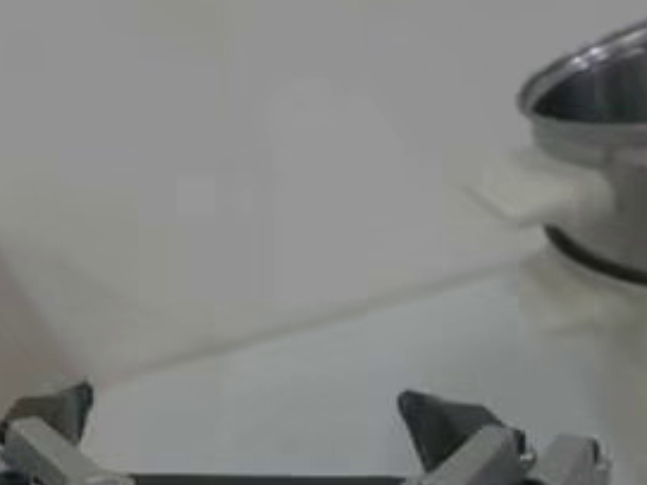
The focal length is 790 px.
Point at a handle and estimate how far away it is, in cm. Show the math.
Pixel: (535, 192)
Endpoints: (469, 187), (609, 187)
Size in the image = 609 - 469 = 140 px
True size: about 6.9 cm
Distance = focal length * true size / size in the image = 790 * 6.9 / 140 = 38.9 cm
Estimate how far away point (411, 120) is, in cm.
72.2
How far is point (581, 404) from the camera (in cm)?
52.3
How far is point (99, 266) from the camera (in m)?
0.80
